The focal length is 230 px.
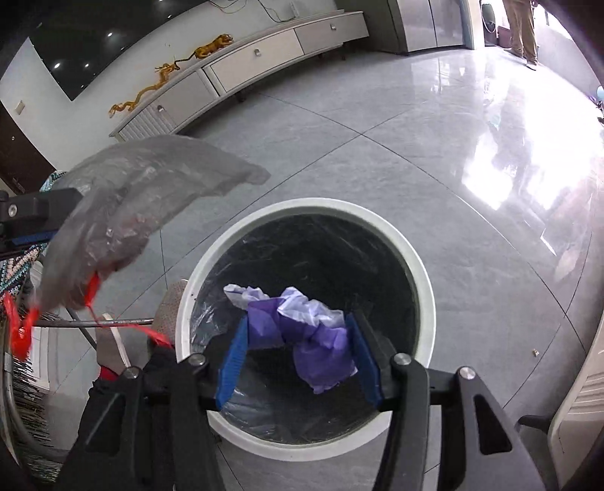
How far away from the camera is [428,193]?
490 millimetres

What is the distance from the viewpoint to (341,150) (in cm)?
66.5

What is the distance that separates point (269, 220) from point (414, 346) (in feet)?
0.615

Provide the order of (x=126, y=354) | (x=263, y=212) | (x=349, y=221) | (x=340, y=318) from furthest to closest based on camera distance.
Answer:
(x=126, y=354), (x=263, y=212), (x=349, y=221), (x=340, y=318)

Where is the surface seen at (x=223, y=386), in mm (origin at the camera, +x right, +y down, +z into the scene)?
(-25, 45, 66)

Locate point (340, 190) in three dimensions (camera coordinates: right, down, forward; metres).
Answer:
(0.109, -0.168, 0.584)

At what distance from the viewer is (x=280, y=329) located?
0.356 ft

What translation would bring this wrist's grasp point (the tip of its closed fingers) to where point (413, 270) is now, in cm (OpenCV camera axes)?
(8.8, -2.4, 3.6)

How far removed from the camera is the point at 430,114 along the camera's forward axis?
0.637 meters

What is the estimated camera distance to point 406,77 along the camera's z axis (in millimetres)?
831

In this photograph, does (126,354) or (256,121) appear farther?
(256,121)

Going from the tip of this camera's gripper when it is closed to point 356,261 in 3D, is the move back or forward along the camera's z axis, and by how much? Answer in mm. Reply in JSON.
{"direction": "forward", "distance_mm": 128}

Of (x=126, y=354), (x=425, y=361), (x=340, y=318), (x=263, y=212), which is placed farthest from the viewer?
(x=126, y=354)

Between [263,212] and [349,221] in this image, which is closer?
[349,221]

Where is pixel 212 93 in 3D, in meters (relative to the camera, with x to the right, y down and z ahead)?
(-0.493, -0.918, 1.025)

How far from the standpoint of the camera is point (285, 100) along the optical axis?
101.9cm

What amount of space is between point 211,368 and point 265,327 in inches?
1.62

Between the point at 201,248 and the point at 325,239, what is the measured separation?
515 mm

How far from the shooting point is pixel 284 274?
30.7 centimetres

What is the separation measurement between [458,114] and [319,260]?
83.7 cm

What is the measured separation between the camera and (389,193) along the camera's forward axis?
20.88 inches

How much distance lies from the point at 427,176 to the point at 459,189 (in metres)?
0.093

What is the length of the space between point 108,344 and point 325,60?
79.98 inches

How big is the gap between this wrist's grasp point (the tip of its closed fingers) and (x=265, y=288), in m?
0.188

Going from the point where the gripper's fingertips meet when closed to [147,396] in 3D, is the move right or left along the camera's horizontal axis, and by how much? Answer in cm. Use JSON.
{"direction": "left", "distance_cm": 5.5}

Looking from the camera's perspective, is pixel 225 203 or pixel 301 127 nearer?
pixel 225 203

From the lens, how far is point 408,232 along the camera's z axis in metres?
0.464
